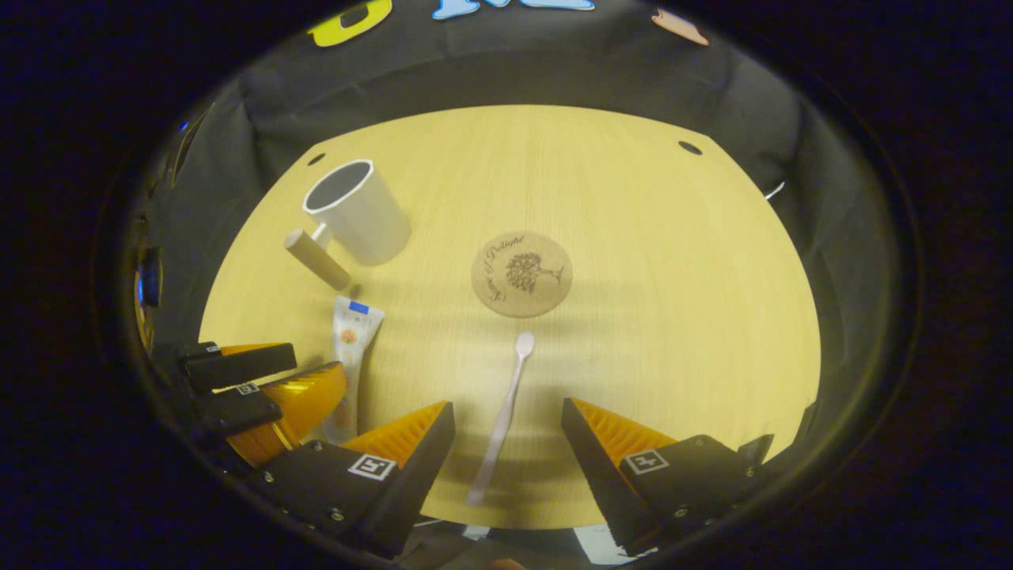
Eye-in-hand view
Determine whether the round coaster is wider than 10 centimetres. Answer yes or no. -> No.
I want to know how far the cup located at (350,204) is from the round coaster located at (522,267). In cm, please. Round it. Write numbers in words. -> Fourteen centimetres.
